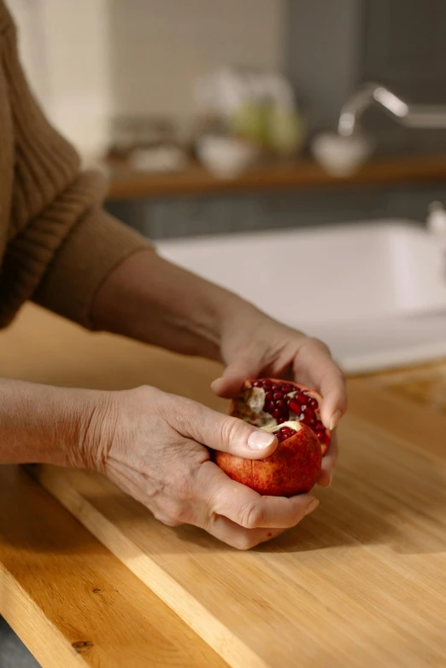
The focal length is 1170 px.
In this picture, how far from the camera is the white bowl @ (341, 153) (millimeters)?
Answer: The white bowl @ (341, 153) sits about 2320 millimeters away.
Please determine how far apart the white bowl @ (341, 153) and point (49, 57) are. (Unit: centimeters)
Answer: That's roughly 64.5 centimeters.
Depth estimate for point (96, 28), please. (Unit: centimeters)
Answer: Roughly 245.3 centimeters from the viewpoint.
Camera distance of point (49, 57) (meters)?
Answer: Its depth is about 2.436 meters.
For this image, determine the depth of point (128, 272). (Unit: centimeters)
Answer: About 93.3 centimeters.
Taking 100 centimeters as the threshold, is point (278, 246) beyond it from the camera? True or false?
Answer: True.
